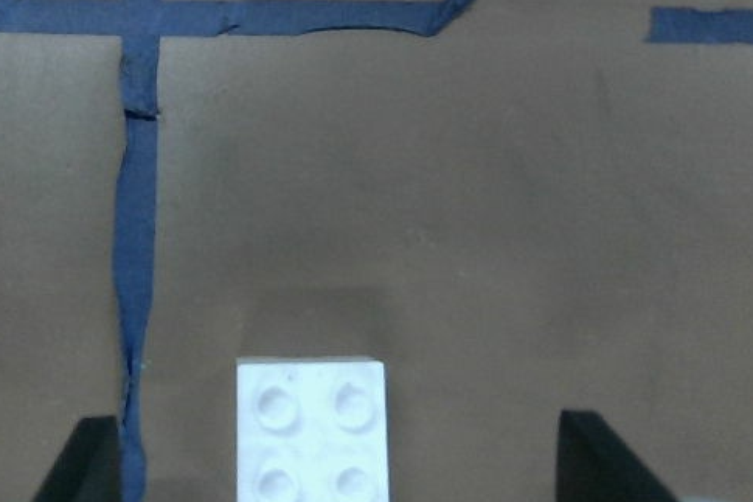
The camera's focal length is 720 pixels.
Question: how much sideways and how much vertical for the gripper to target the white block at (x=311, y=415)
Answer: Move the gripper 0.5 cm to the left and 0.7 cm up.

